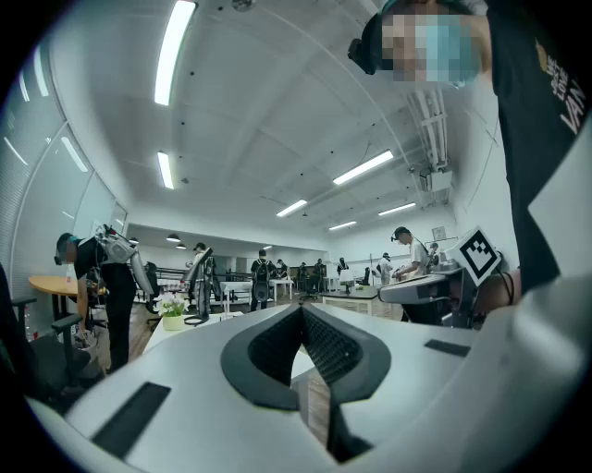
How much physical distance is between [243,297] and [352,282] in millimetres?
3663

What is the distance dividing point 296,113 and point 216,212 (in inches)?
145.90

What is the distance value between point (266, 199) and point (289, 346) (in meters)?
5.066

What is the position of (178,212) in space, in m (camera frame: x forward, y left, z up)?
(3.444, 3.584, 0.712)

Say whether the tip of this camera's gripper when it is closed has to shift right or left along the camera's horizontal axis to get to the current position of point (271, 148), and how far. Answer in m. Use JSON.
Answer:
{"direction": "left", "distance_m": 0.602}

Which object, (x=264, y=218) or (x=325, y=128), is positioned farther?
(x=264, y=218)

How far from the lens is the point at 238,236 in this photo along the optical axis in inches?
179.28

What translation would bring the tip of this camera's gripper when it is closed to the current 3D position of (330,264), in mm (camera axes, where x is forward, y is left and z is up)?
(5982, -1461, -1215)

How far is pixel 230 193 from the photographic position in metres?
4.386

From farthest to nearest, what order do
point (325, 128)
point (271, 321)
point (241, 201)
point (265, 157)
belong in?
point (241, 201) > point (265, 157) > point (325, 128) > point (271, 321)

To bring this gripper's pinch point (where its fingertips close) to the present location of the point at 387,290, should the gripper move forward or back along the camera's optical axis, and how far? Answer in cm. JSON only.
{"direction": "forward", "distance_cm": 8.5}

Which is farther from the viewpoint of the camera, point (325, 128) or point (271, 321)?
point (325, 128)

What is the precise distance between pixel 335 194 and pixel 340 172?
33.63 inches

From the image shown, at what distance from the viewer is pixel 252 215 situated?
16.258ft

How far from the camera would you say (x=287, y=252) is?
5.974m

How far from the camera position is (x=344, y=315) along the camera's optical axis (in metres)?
0.082

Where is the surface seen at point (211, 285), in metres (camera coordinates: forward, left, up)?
(2.562, 1.804, -1.017)

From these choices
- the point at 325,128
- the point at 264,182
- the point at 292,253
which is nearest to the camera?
the point at 325,128

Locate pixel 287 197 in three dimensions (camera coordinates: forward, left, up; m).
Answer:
(4.735, 0.369, 1.366)

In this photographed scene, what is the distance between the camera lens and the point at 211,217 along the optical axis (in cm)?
407.9

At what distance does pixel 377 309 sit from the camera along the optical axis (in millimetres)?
3071

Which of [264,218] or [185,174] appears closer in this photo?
[185,174]

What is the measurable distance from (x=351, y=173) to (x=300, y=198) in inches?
99.00

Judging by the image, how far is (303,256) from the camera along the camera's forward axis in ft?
20.171

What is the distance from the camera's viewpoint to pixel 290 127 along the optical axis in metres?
2.338

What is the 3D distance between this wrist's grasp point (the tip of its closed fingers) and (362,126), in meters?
3.243

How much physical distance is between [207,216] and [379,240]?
636.1 centimetres
